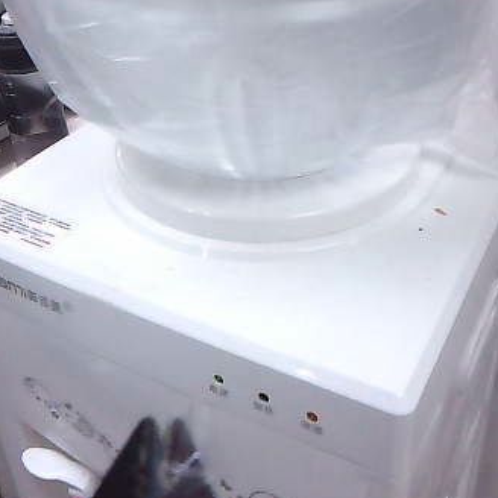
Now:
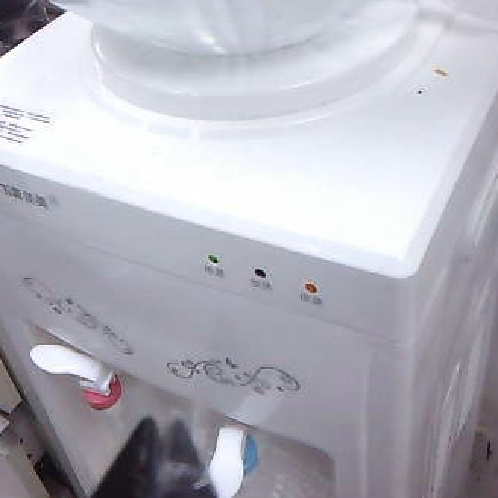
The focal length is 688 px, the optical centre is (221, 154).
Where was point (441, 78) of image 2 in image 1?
[440, 216]
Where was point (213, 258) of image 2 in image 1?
[219, 378]
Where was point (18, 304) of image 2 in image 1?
[15, 403]
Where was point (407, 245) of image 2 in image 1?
[407, 381]
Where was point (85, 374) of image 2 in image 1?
[75, 482]
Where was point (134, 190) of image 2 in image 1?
[148, 304]
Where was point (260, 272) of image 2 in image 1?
[263, 396]
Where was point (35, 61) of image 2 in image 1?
[60, 167]
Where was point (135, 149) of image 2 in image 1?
[151, 263]
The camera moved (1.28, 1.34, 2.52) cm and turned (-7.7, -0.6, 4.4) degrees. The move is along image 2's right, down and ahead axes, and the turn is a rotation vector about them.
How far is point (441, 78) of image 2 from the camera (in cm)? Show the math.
Same point in image 1: (440, 216)
Lens distortion: small
With the camera's turn undone = (440, 216) rotated by (7.7, 0.6, -4.4) degrees = (448, 106)
Disparity in y = 106 - 78 = 28 px
Pixels from centre = 106 - 154 = -48 px
Depth = (focal length * move down - pixels from centre * move ahead) / disparity = (688 * 1.34 - (-48) * 2.52) / 28 = (921.92 - (-120.96)) / 28 = 1042.88 / 28 = 37.2 cm
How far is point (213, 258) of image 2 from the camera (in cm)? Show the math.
Same point in image 1: (219, 378)
Lens distortion: small
With the camera's turn undone = (219, 378) rotated by (7.7, 0.6, -4.4) degrees = (239, 279)
Disparity in x = 239 - 213 = 26 px
Pixels from centre = 239 - 221 = 18 px
Depth = (focal length * move right - pixels from centre * move ahead) / disparity = (688 * 1.28 - 18 * 2.52) / 26 = (880.64 - 45.36) / 26 = 835.28 / 26 = 32.1 cm
